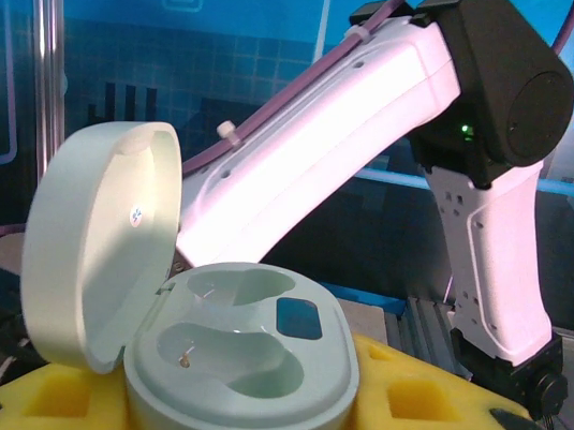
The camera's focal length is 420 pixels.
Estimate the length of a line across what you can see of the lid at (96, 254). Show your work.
Physical size: about 3.8 cm
Opposite edges: (78, 367), (119, 122)
Apparent size = sqrt((119 - 78)^2 + (367 - 122)^2) = 248 px
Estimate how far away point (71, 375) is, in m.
0.07
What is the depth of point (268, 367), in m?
0.07
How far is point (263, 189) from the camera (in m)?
0.21
